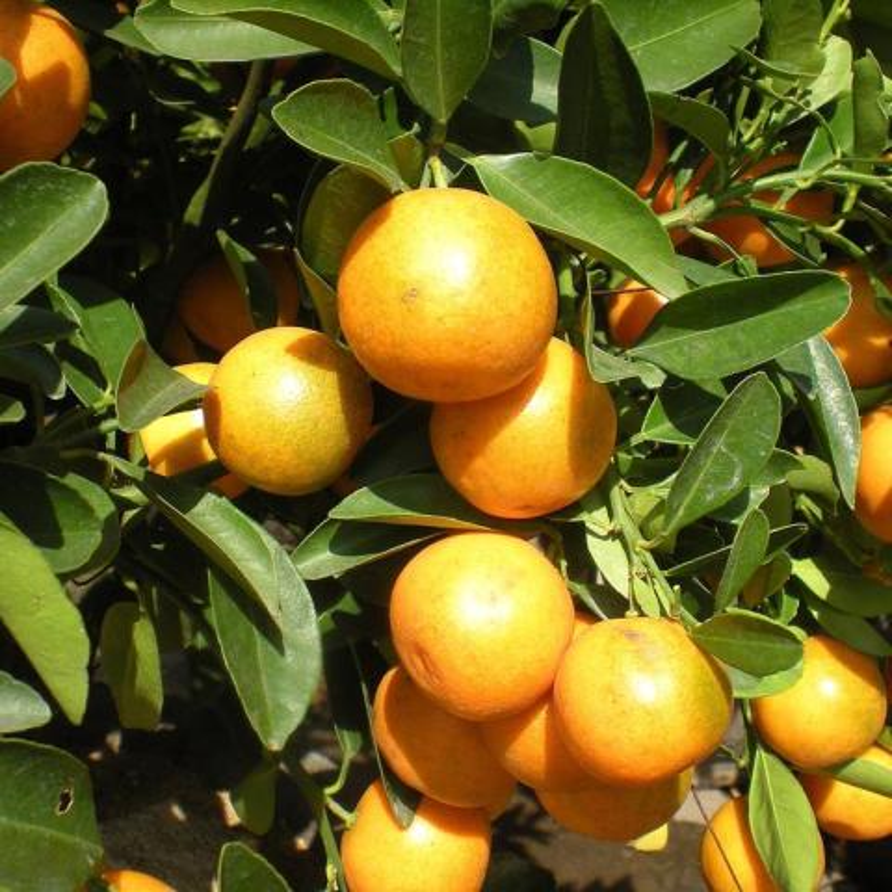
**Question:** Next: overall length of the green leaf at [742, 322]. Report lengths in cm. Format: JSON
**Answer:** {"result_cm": 5.4}

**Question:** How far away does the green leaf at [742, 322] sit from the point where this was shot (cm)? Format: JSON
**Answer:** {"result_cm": 42.7}

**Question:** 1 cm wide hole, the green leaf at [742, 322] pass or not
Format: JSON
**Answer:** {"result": false}

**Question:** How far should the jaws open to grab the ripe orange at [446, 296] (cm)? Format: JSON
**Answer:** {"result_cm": 4.9}

